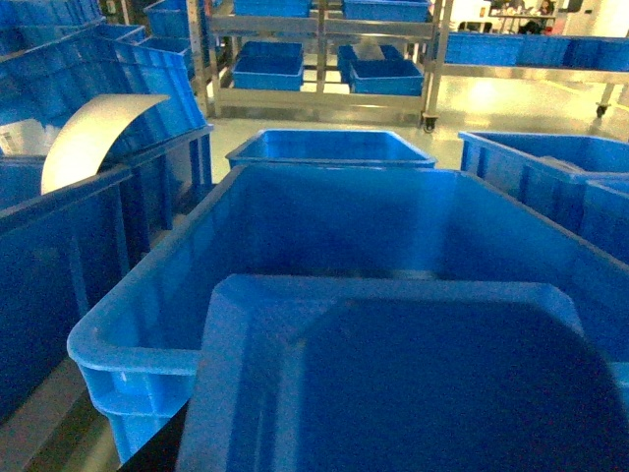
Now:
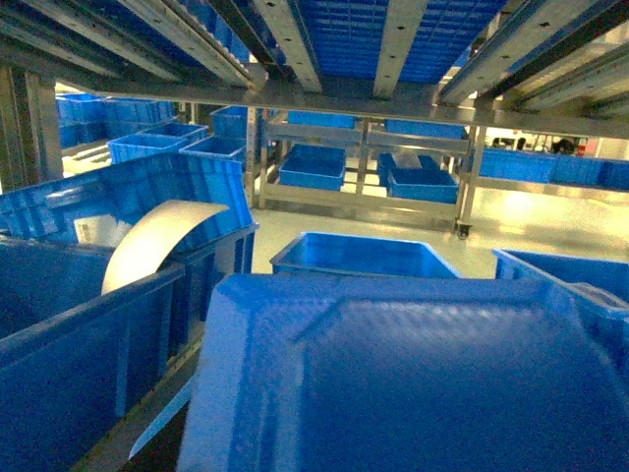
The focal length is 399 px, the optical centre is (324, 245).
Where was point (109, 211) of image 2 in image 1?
[32, 115]
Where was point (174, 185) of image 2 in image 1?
[103, 77]
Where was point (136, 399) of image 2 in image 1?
hidden
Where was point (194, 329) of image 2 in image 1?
[155, 237]
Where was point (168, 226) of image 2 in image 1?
[102, 122]
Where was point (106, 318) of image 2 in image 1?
[44, 221]
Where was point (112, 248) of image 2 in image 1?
[44, 156]
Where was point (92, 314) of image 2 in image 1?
[24, 216]
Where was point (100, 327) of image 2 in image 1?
[40, 232]
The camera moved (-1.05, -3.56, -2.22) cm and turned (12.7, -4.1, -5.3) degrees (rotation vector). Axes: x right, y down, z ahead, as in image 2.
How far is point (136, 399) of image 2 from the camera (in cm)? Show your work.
In image 1: hidden, so can't triangulate
Depth by eye: about 48.5 cm
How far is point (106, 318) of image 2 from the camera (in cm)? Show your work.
In image 1: (44, 221)
Lens distortion: small
Without the rotation = (44, 221) rotated by (-12.7, 4.1, 5.3) degrees = (83, 285)
Shift in y = 285 - 318 = -33 px
Pixels from centre = 285 - 245 = 40 px
Depth = (focal length * move down - pixels from centre * move ahead) / shift = (399 * (-3.56) - 40 * (-2.22)) / (-33) = (-1420.44 - (-88.8)) / (-33) = -1331.64 / (-33) = 40.4 cm
